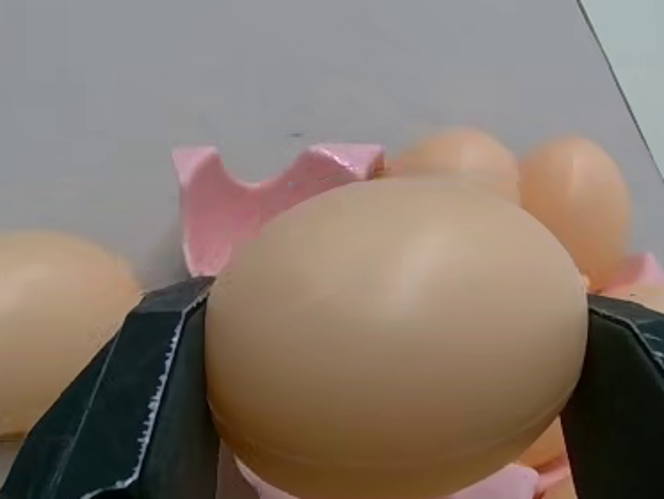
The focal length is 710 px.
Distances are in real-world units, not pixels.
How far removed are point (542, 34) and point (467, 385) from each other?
30.3 centimetres

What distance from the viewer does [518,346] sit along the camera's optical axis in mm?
77

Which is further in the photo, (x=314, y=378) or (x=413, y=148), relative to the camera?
(x=413, y=148)

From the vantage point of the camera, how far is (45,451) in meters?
0.063

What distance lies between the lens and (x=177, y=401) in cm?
7.1

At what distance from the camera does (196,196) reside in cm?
15.9

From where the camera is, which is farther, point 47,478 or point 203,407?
point 203,407

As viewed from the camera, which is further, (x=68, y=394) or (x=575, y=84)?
(x=575, y=84)

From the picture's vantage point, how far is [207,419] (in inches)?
3.24

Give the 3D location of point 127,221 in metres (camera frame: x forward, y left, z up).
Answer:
(0.182, 0.053, 0.007)

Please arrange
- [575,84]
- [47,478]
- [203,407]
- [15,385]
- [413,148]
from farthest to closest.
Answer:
1. [575,84]
2. [413,148]
3. [15,385]
4. [203,407]
5. [47,478]

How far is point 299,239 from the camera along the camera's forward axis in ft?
0.272

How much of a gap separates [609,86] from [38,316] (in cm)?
29.5

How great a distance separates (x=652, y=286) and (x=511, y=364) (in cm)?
13.6

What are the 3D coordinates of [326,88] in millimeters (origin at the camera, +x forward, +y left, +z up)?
(247, 2, 56)

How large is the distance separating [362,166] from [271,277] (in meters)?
0.103

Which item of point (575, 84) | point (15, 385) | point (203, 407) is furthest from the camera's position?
point (575, 84)

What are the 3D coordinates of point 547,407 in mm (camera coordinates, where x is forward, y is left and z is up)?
(81, -25, -18)

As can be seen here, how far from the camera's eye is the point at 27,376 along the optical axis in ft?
0.400

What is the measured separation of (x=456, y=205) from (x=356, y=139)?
154 millimetres

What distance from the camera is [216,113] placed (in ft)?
0.717

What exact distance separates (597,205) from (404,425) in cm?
15.4

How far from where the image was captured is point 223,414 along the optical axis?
0.266ft
